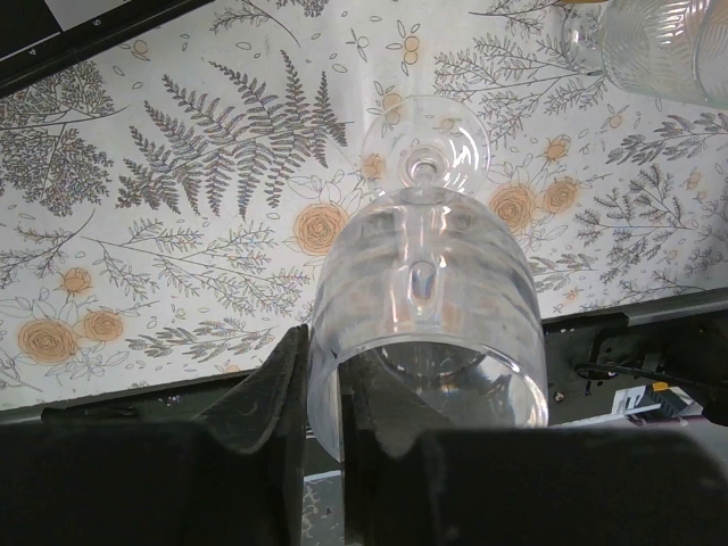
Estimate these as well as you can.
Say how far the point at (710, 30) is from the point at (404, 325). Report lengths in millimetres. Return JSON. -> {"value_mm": 221}
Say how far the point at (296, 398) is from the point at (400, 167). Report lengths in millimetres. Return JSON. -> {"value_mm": 276}
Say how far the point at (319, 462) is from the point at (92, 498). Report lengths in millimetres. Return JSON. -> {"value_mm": 452}
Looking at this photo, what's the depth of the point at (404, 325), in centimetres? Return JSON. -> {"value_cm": 12.4}
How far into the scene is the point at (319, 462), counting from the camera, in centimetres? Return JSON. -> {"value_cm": 45.0}
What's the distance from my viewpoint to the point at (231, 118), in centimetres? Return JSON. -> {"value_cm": 30.4}
